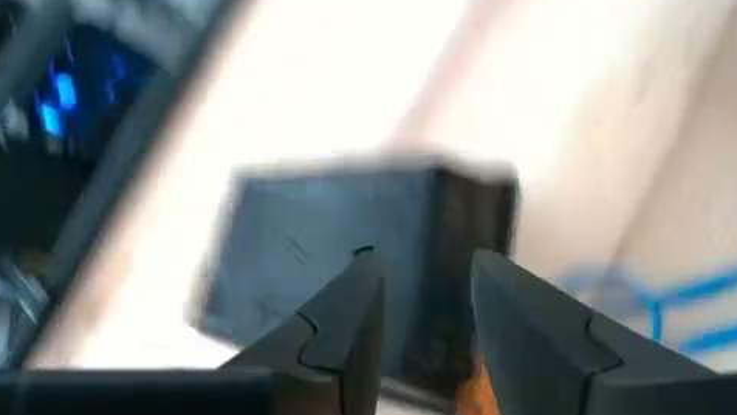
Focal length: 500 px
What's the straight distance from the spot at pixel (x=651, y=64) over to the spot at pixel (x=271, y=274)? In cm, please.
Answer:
around 18.8 cm
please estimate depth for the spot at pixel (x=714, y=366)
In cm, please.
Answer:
around 16.3 cm
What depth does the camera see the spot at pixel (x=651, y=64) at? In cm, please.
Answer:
around 20.8 cm
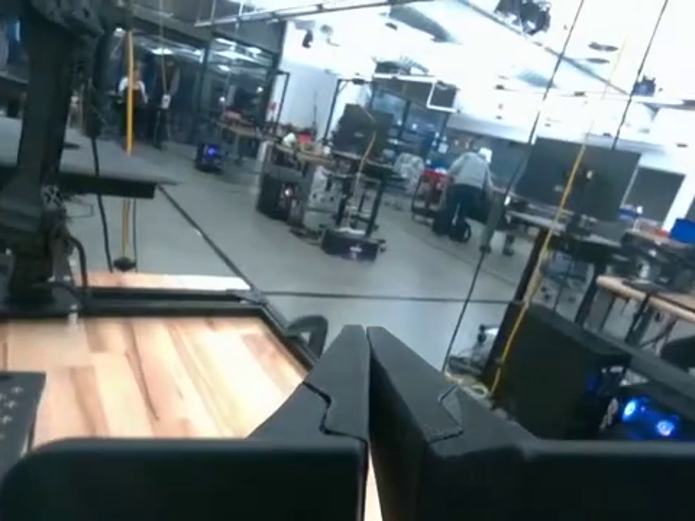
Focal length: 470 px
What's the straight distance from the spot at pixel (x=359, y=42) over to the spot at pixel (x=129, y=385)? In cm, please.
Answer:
around 530.7 cm
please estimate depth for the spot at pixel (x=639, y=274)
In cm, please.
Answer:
around 288.3 cm
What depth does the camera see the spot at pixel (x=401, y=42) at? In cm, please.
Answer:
around 515.9 cm
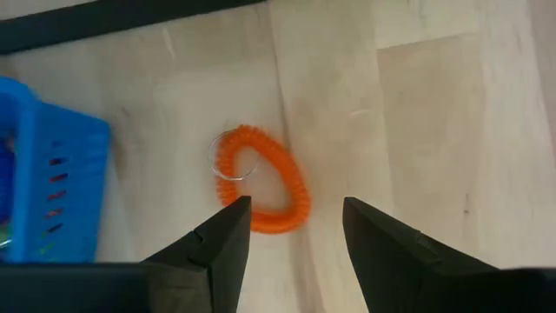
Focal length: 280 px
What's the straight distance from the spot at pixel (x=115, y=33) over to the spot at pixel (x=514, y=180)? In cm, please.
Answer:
around 20.6 cm
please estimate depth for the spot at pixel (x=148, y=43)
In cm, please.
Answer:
around 13.7 cm
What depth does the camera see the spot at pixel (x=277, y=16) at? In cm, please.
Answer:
around 13.2 cm
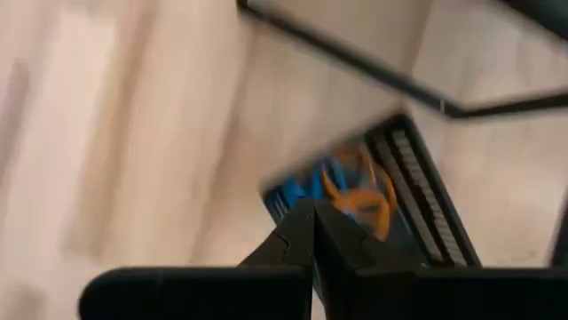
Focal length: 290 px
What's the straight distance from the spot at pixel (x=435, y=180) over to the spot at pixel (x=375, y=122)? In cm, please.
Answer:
around 7.2 cm
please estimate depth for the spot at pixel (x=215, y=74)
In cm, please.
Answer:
around 22.2 cm
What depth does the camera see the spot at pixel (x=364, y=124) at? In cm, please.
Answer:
around 24.3 cm
